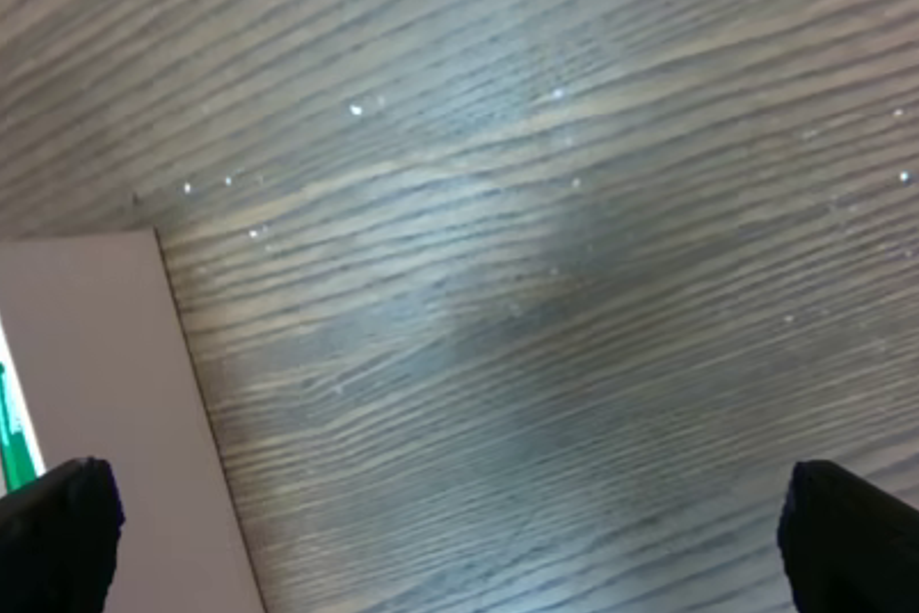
From the wrist camera view, how far is the box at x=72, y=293 from the fingertips?
a. 0.089m
b. 0.186m
-> b.
